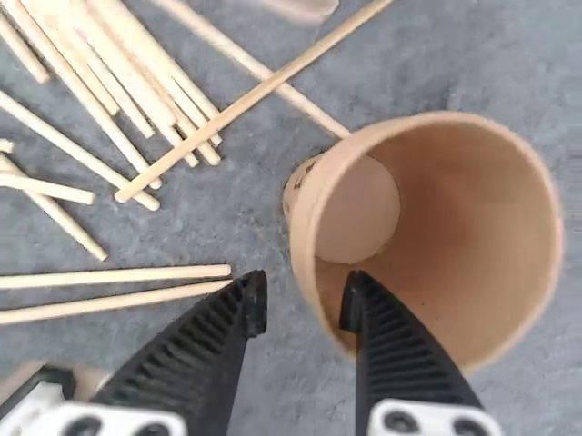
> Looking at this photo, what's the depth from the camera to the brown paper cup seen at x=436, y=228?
Looks like 18 cm.
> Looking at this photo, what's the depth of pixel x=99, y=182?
Looks like 19 cm.
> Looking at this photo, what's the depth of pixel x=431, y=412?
Looks like 7 cm.
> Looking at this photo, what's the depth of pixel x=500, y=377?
Looks like 26 cm.
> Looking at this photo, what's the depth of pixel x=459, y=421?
Looks like 7 cm.
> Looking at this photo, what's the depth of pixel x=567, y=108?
Looks like 25 cm.
